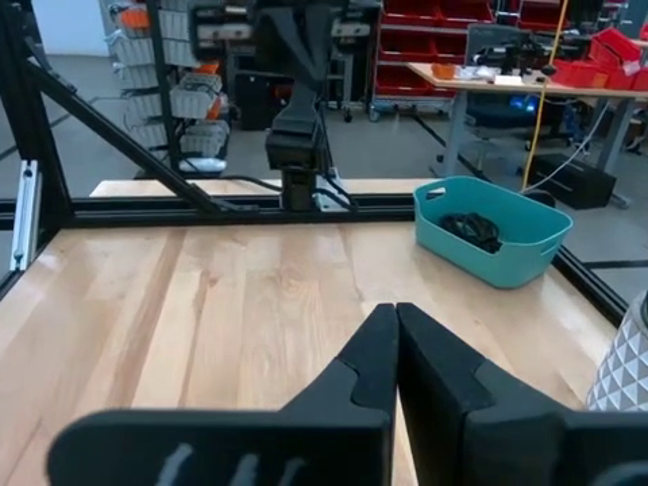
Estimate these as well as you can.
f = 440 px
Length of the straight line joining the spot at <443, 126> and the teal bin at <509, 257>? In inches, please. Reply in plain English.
From the spot at <443, 126> to the teal bin at <509, 257> it is 160.4 in.
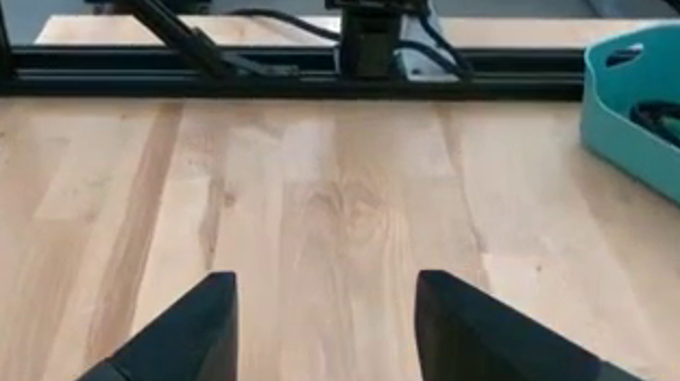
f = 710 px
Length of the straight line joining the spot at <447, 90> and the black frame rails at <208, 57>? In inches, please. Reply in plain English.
From the spot at <447, 90> to the black frame rails at <208, 57> it is 8.7 in.
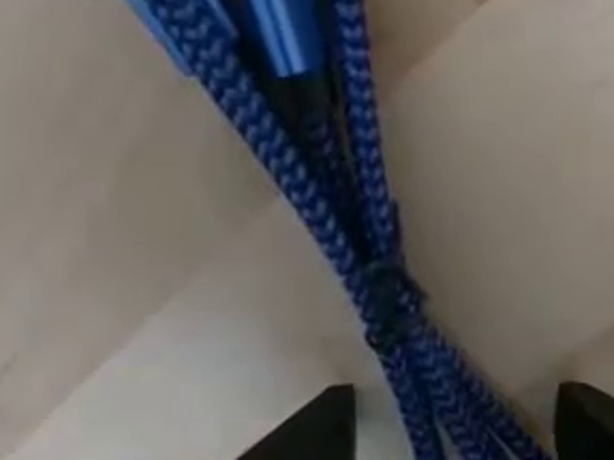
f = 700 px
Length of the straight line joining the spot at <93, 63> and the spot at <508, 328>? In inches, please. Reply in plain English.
From the spot at <93, 63> to the spot at <508, 328> it is 2.3 in.
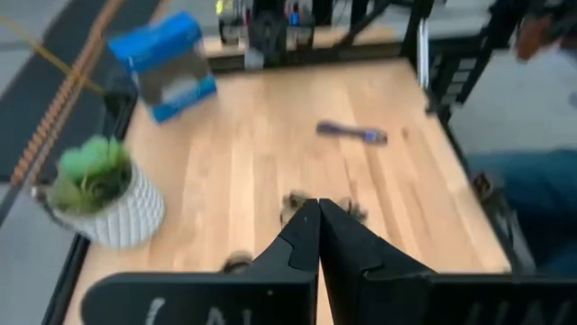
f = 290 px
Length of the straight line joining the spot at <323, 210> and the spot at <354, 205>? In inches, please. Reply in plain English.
From the spot at <323, 210> to the spot at <354, 205> it is 18.7 in.
